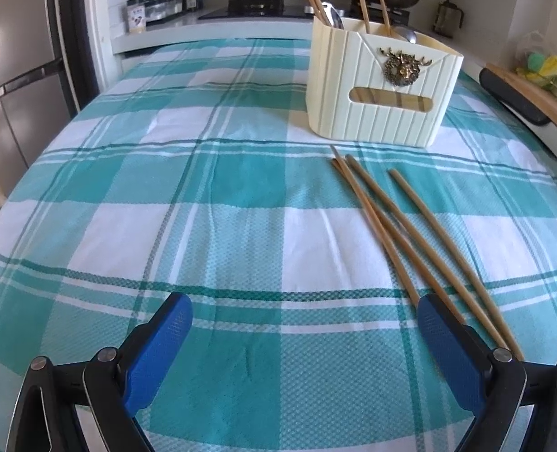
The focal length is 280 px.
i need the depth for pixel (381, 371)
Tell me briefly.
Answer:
0.14 m or so.
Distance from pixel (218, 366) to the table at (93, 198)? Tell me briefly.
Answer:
Roughly 0.20 m in a straight line.
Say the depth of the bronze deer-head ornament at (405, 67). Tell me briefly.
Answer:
Around 0.22 m.
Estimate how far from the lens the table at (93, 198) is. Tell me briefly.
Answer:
Around 0.23 m.
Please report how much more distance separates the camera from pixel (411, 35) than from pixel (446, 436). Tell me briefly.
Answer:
By about 0.17 m.
